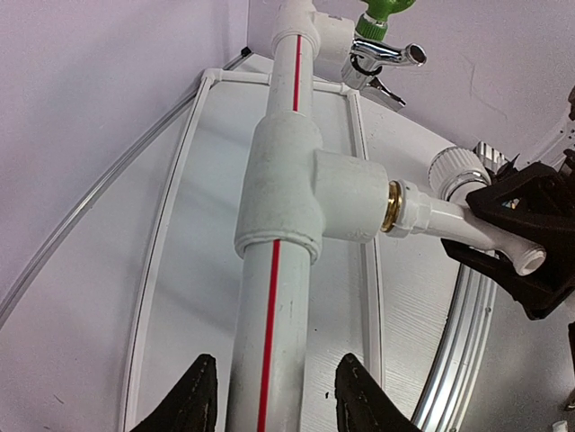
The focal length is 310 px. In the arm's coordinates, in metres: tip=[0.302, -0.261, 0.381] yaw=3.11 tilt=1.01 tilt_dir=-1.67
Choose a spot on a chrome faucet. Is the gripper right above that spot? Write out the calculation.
Chrome faucet: pixel (370, 56)
Going straight down, the gripper lands at: (280, 365)
Gap right in the picture ≈ 0.074 m
Gap up in the picture ≈ 0.215 m
Picture right, in the arm's axes = (cos(yaw), sin(yaw)) = (cos(3.11), sin(3.11)) = (-1.000, 0.032)
Picture up, in the arm's axes = (-sin(yaw), cos(yaw)) = (-0.032, -1.000)
Move = gap right * picture right + gap up * picture up = 0.074 * (-1.000, 0.032) + 0.215 * (-0.032, -1.000) = (-0.081, -0.213) m
Goal = tip + move = (0.302, -0.261) + (-0.081, -0.213) = (0.221, -0.474) m
Length of the move = sqrt((-0.081)^2 + (-0.213)^2) = 0.228 m
Lined up (within 0.02 m)? 0.228 >= 0.02, so no
